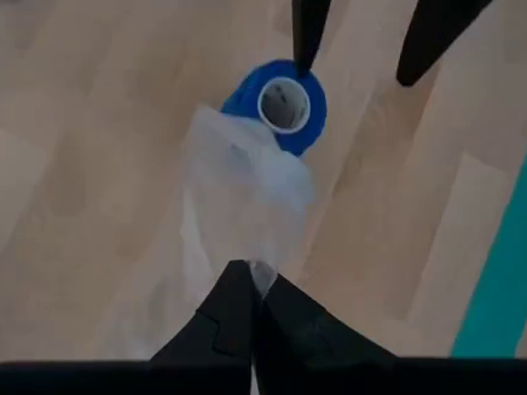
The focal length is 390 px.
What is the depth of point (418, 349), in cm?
28.7
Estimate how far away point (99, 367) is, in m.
0.035
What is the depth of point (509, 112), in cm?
32.2
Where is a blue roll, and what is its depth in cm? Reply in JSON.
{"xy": [242, 104], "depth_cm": 21.8}
